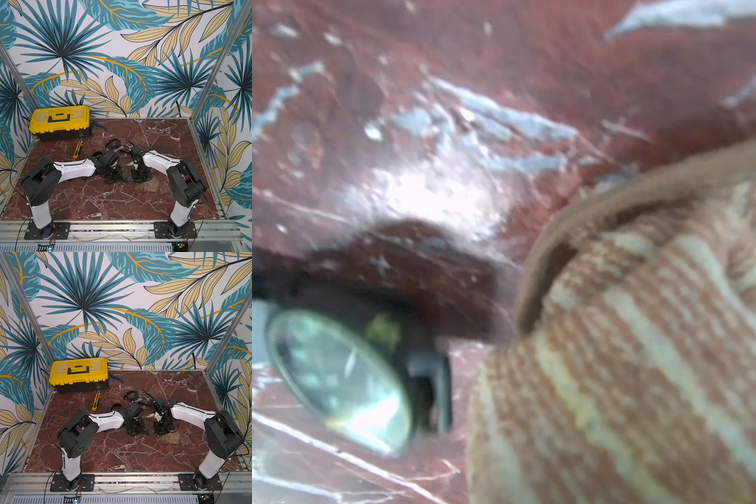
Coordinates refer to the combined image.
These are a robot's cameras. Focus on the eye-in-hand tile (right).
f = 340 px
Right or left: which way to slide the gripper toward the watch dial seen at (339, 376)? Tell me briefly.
The watch dial seen at (339, 376) is positioned to the gripper's left.

